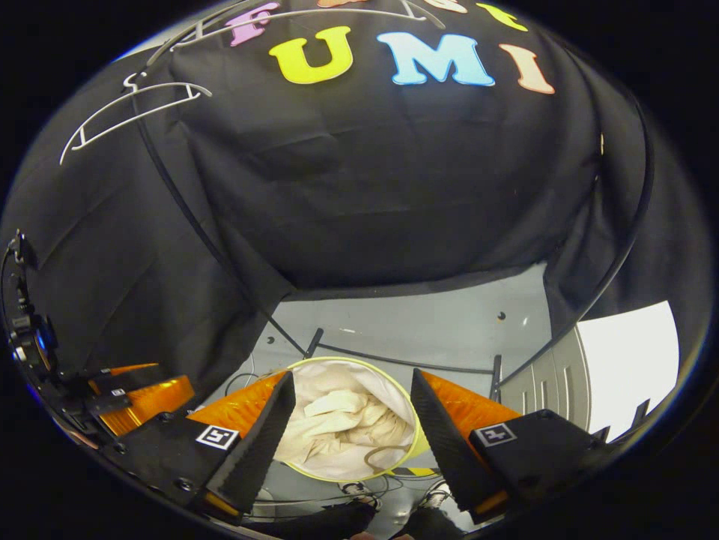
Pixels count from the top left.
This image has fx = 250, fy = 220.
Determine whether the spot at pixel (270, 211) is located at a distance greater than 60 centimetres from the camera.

Yes.

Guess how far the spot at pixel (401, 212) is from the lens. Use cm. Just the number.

93.7

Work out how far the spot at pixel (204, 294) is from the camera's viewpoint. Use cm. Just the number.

108.8

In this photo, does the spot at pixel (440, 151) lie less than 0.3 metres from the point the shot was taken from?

No.

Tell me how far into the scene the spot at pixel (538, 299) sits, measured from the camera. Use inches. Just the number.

40.6

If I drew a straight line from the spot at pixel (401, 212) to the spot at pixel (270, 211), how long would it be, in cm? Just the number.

55.6

